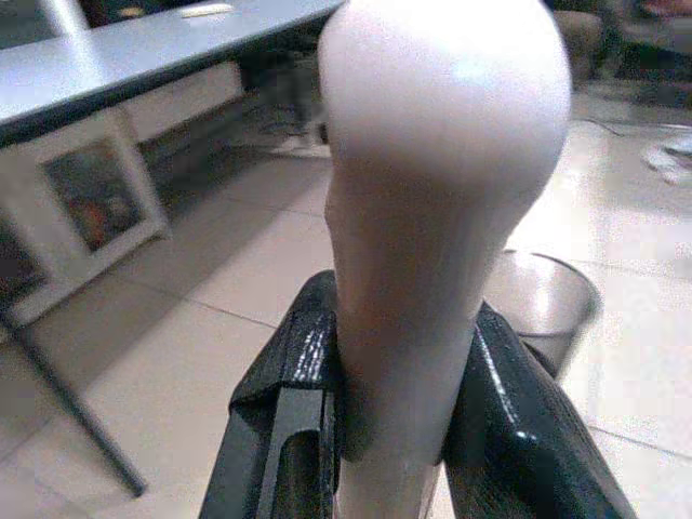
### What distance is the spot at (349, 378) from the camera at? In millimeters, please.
Roughly 65 mm.

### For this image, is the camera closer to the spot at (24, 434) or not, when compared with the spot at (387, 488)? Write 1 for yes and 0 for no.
0

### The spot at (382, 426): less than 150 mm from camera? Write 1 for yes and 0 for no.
1

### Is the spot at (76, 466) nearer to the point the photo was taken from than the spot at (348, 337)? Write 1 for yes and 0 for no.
0

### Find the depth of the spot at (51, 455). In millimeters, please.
Roughly 877 mm.

